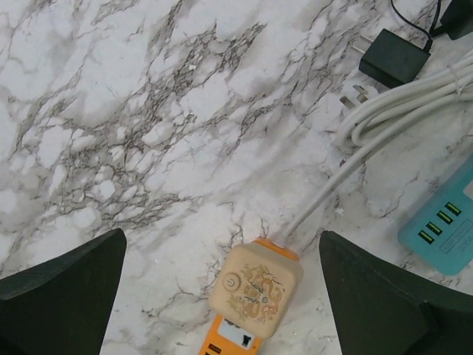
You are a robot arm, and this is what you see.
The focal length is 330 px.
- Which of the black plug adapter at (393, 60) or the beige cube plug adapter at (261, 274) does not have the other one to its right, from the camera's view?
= the black plug adapter
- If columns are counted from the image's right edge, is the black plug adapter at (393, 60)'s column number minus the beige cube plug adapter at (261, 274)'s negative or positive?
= negative
